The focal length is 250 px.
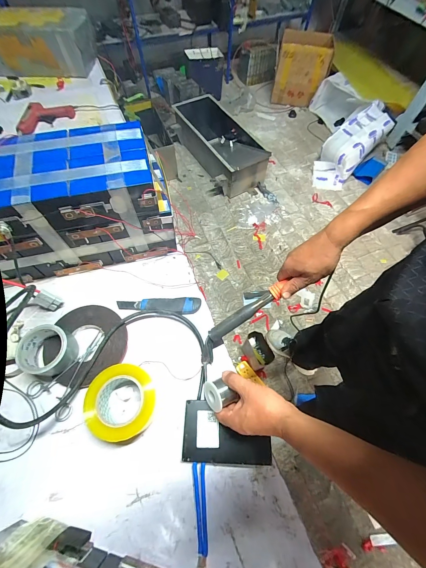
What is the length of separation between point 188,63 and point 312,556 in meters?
2.978

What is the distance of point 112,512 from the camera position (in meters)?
0.432

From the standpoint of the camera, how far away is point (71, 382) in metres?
0.512

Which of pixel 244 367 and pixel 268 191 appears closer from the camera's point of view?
pixel 244 367

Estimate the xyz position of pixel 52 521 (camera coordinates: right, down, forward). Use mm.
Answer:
(-265, 391, 415)

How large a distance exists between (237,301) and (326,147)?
1.227m

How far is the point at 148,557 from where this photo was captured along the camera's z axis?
409 millimetres

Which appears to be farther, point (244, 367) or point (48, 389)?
point (244, 367)

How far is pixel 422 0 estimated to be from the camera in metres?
1.484

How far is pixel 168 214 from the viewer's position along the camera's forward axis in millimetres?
547

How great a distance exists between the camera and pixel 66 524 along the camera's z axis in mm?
421

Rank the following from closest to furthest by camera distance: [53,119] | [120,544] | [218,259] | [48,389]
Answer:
[120,544] < [48,389] < [53,119] < [218,259]

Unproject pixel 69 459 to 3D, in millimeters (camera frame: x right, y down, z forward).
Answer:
(-265, 324, 466)

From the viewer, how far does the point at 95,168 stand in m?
0.477

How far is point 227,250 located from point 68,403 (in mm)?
1219

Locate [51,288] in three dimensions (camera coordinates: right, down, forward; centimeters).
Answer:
(-39.8, 1.0, 62.0)

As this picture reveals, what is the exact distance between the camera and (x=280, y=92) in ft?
7.186

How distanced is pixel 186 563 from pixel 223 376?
0.970ft

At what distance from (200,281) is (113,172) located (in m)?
1.004

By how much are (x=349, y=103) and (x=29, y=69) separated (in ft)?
6.824

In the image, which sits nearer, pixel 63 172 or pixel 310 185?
pixel 63 172

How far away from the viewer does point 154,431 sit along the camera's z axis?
19.16 inches

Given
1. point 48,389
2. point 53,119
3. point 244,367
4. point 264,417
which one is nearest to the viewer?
point 264,417
